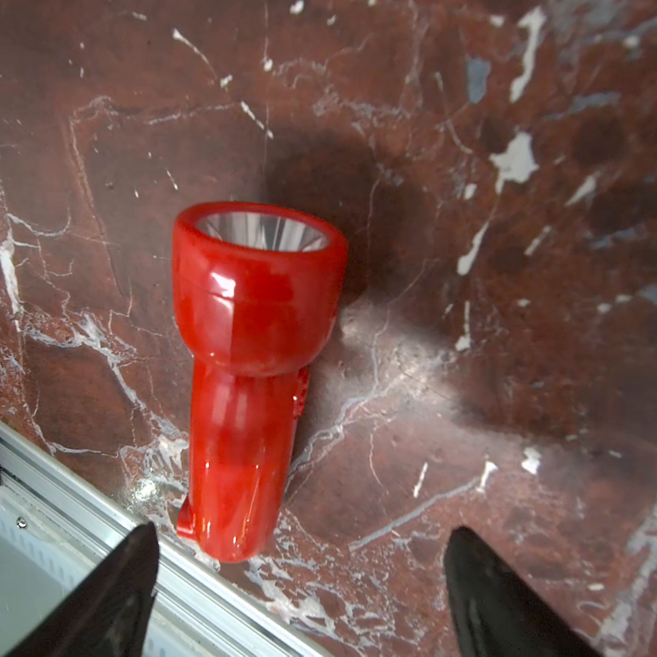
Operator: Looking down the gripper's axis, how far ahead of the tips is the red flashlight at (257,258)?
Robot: 1.8 cm
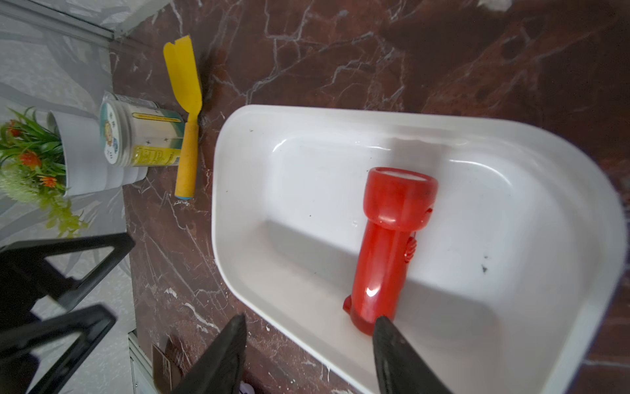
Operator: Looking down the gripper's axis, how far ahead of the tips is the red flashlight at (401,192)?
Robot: 6.7 cm
